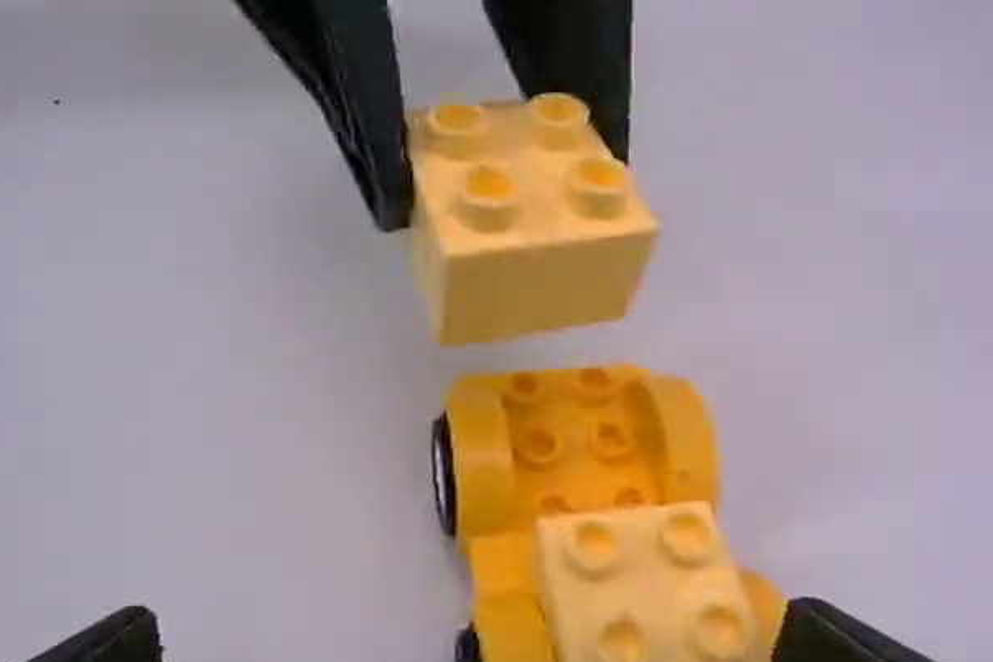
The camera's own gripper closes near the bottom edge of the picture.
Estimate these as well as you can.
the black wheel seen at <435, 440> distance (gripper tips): 6 cm
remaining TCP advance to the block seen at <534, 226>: 2 cm
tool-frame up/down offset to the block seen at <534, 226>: up: 6 cm
